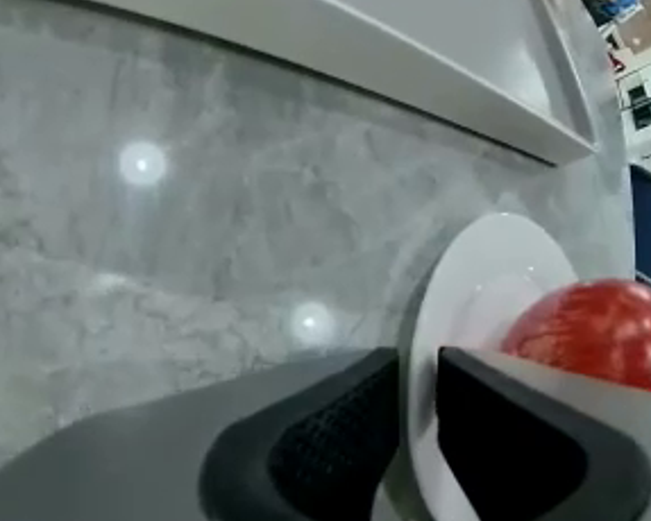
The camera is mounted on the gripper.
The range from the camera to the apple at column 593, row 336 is 0.103 meters.
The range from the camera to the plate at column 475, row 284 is 0.138 meters.
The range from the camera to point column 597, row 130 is 0.318 meters.
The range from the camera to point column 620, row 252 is 0.271 meters.
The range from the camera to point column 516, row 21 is 0.204 meters.
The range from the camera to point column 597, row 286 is 0.110 meters.
